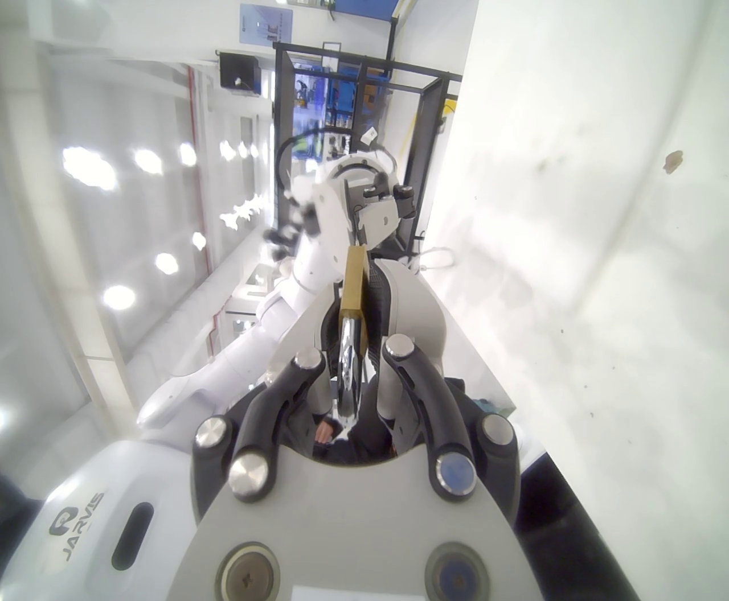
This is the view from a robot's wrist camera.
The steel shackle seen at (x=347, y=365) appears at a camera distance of 0.1 m.
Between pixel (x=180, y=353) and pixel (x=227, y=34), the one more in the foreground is pixel (x=227, y=34).
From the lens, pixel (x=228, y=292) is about 5.3 m away.
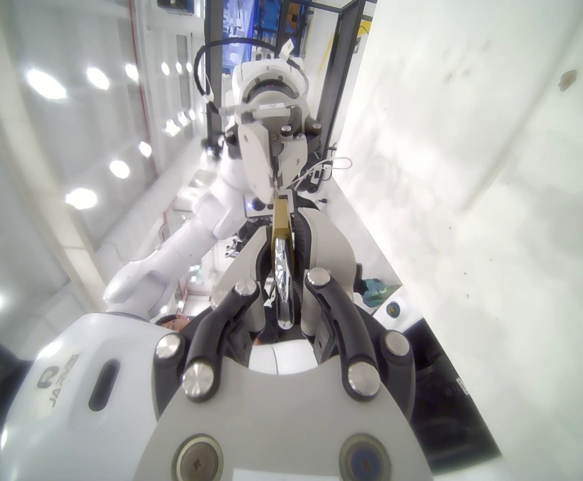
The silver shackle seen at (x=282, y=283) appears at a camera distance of 0.1 m.
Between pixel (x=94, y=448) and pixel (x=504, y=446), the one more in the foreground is pixel (x=504, y=446).
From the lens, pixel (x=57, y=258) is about 3.4 m away.
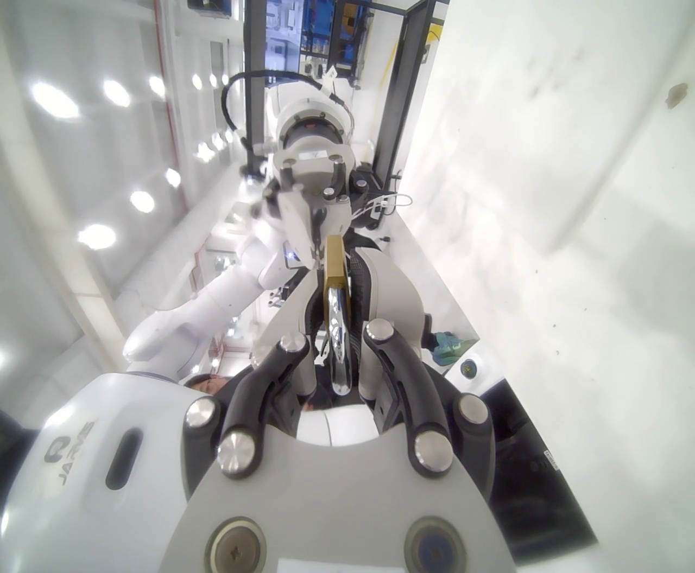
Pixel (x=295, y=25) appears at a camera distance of 3.3 m.
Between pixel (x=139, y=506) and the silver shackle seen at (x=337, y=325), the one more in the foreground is the silver shackle seen at (x=337, y=325).
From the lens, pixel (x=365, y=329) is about 0.1 m away.
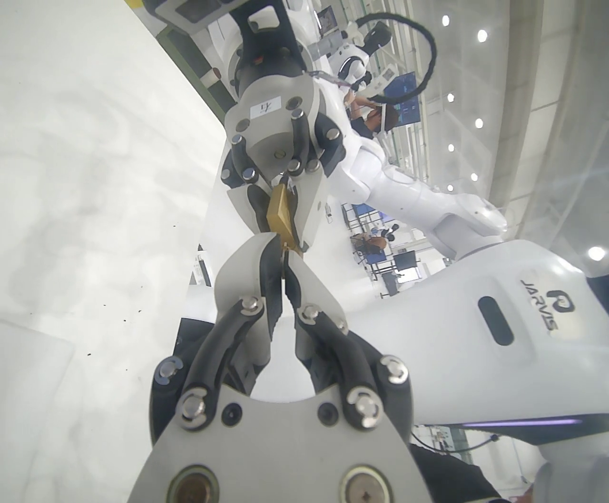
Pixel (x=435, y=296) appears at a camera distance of 0.4 m.
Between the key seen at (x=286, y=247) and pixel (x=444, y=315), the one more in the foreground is the key seen at (x=286, y=247).
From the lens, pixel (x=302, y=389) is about 0.4 m away.
